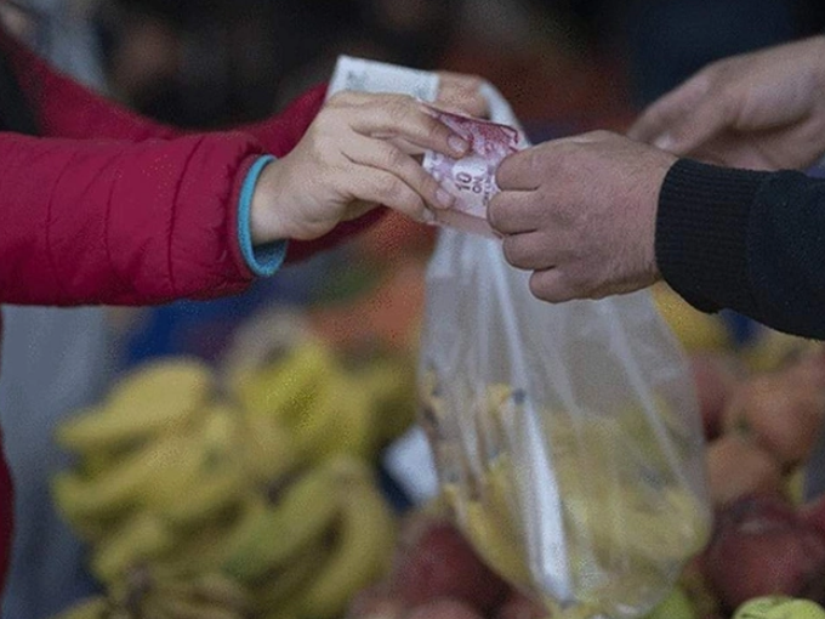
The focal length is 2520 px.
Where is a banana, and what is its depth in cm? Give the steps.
Position in the image: (140, 407)
Edges: (62, 446), (210, 372)
Size in the image = sqrt((210 - 62)^2 + (446 - 372)^2) = 165 px
True size ≈ 14.1 cm
Depth = focal length * true size / size in the image = 2520 * 14.1 / 165 = 215.3 cm
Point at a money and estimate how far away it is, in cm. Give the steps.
Position in the image: (472, 169)
Edges: (460, 227), (482, 120)
Size in the image = sqrt((482 - 460)^2 + (227 - 120)^2) = 109 px
True size ≈ 6.5 cm
Depth = focal length * true size / size in the image = 2520 * 6.5 / 109 = 150.3 cm
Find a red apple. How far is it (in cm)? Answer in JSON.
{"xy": [764, 552], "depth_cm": 170.9}
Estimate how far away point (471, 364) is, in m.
1.669
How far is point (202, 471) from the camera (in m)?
2.064
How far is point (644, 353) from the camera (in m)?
1.701
